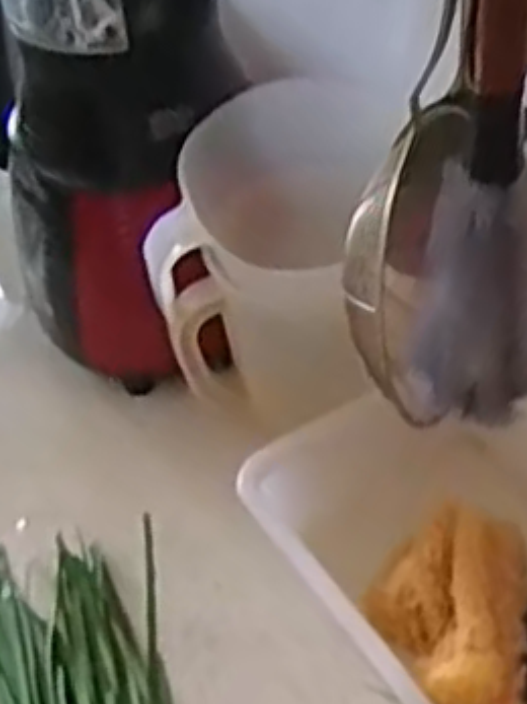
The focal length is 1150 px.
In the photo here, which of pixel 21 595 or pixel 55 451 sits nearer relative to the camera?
pixel 21 595

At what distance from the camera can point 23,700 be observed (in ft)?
2.236

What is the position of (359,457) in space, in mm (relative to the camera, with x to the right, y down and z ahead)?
(62, 68, 746)

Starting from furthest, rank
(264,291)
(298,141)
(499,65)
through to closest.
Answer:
(298,141), (264,291), (499,65)

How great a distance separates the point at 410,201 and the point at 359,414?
0.679 ft

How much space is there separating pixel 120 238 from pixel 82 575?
0.223 m

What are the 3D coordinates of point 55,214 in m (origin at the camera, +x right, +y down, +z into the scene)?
(-0.140, -0.093, 0.770)

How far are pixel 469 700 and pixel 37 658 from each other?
10.33 inches

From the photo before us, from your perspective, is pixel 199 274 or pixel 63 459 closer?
pixel 199 274

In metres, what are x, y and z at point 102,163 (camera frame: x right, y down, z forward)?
(-0.106, -0.125, 0.754)

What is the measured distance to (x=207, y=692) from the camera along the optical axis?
2.260ft

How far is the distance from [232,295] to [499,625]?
248 mm

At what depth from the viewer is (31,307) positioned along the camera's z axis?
34.19 inches

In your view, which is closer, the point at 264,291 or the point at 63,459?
the point at 264,291

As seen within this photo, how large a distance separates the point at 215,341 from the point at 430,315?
283mm

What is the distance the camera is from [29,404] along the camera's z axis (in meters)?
0.838

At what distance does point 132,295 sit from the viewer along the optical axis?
31.28 inches

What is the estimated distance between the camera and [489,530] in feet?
2.242

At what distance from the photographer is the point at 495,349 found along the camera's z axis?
1.727 ft

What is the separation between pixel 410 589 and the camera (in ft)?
2.180

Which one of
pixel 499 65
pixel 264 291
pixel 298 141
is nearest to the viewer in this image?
pixel 499 65

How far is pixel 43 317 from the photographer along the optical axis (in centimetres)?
85.7

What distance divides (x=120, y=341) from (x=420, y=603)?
28.8 centimetres
